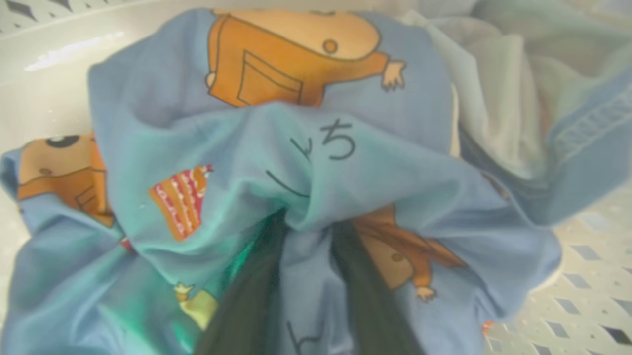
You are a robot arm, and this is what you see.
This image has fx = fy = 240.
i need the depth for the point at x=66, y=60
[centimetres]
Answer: roughly 8.7 cm
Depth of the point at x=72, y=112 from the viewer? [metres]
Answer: roughly 0.097 m
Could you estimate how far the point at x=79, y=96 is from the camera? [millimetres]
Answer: roughly 95 mm
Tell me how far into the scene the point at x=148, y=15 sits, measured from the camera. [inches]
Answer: roughly 3.4 in
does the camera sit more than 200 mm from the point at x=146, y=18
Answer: no
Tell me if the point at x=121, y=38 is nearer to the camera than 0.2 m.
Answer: yes
